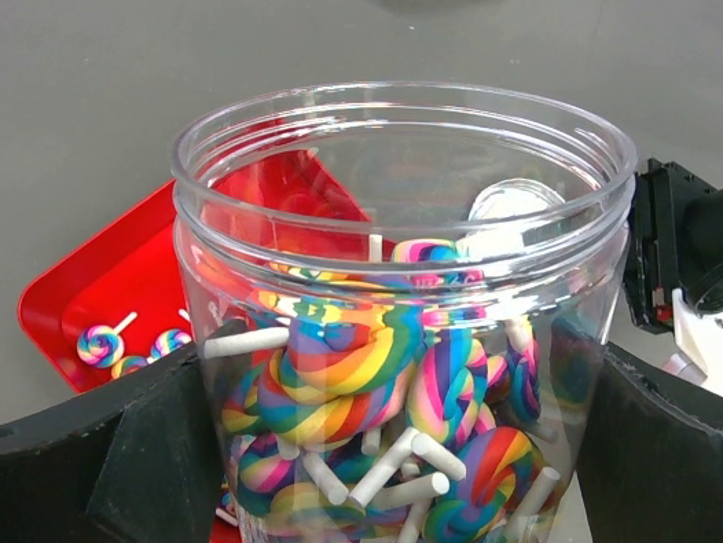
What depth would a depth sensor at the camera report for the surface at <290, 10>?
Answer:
41.0 centimetres.
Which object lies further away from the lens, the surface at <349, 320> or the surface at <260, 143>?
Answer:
The surface at <260, 143>.
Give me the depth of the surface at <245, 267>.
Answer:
8.2 centimetres.
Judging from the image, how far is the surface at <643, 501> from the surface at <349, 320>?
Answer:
6.0 centimetres.
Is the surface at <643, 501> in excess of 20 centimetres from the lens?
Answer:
No.
